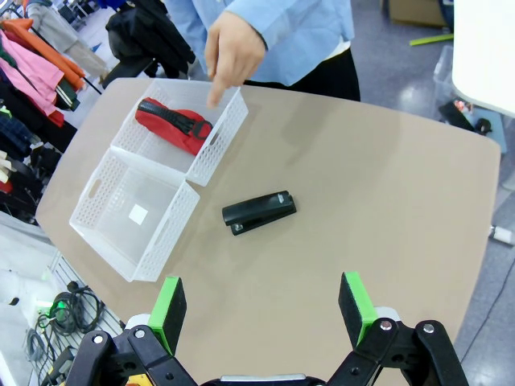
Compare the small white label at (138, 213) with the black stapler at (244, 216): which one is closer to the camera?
The black stapler
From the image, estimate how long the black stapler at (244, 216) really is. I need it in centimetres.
11.3 cm
